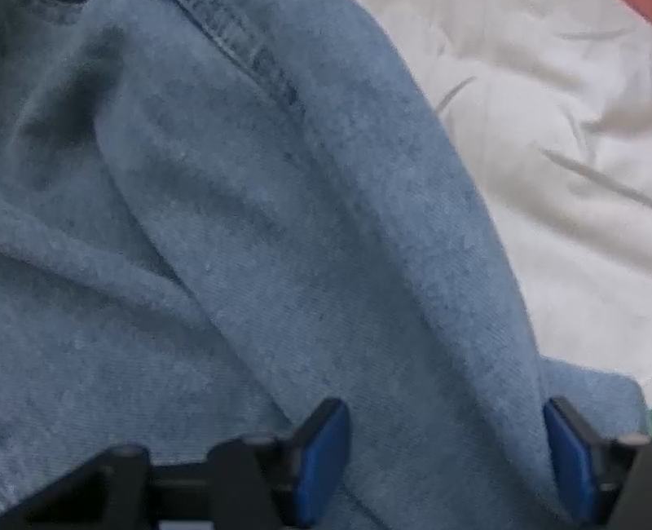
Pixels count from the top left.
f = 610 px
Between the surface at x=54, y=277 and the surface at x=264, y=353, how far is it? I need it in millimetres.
69
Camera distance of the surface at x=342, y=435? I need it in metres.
0.121
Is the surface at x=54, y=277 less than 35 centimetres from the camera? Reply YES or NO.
YES
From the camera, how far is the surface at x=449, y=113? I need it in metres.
0.219
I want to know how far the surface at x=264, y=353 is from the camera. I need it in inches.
6.0
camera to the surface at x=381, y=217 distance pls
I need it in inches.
5.3
